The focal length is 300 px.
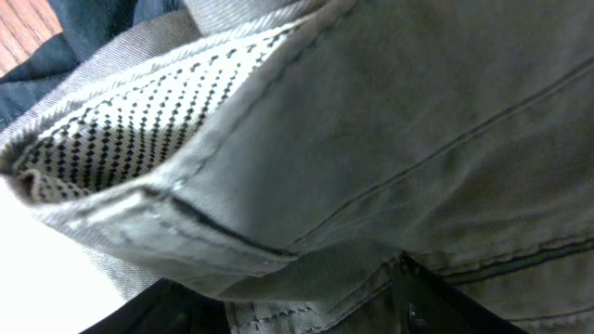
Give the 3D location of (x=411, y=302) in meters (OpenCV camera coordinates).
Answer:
(0.030, 0.037, 0.081)

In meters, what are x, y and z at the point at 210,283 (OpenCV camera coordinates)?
(-0.025, 0.033, 0.086)

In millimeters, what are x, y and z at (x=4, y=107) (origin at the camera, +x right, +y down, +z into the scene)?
(-110, -23, 112)

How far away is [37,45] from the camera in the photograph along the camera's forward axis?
0.11 metres

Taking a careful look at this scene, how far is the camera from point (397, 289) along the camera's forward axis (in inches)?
3.59

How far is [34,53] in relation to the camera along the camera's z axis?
4.40 inches

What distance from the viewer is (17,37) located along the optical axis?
111 millimetres

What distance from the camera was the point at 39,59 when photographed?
4.42 inches

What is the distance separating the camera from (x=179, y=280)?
0.259ft

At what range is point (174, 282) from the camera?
0.08 m

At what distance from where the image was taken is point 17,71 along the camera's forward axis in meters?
0.11

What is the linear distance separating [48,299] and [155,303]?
0.340ft

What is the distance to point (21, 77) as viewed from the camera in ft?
0.37
